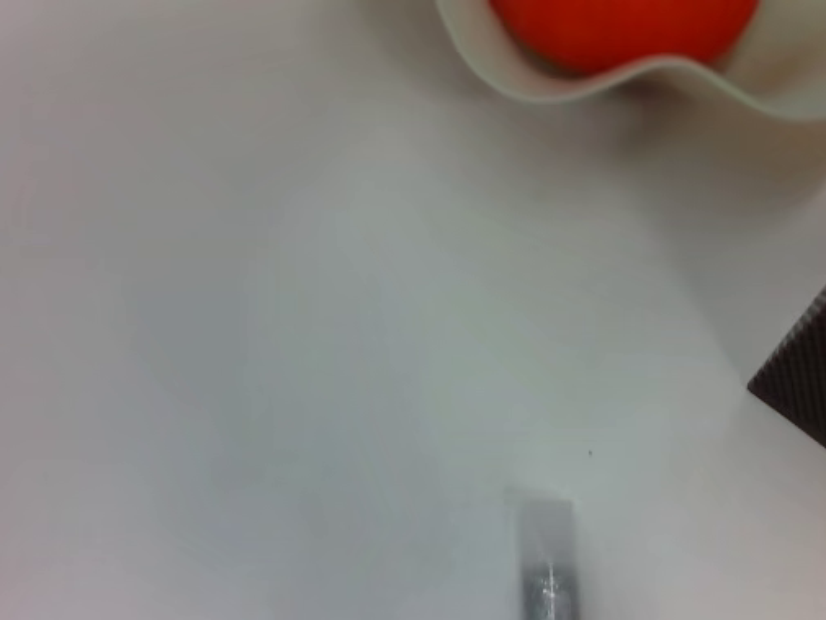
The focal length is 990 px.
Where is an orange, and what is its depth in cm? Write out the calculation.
Position in the image: (588, 36)
Edges: (516, 37), (738, 37)
Size in pixels = 738 - 516 = 222 px
Physical size ≈ 6.1 cm
Distance from the camera = focal length × physical size / size in pixels = 990 × 6.1 / 222 = 27.2 cm
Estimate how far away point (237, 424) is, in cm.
26.7
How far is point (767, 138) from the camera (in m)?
0.295
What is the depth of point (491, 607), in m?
0.253
